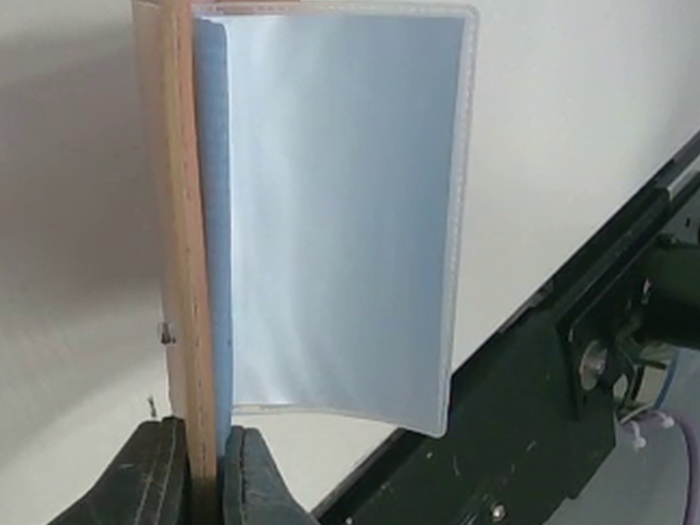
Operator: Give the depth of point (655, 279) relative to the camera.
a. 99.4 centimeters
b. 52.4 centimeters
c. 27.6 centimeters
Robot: b
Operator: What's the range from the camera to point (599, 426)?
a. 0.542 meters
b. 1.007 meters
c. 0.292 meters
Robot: a
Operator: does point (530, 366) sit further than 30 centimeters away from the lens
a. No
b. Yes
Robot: b
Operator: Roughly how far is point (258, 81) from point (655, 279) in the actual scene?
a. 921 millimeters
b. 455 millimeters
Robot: b
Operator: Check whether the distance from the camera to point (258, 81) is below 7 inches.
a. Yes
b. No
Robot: a
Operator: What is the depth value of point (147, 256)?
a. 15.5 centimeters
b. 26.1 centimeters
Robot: b
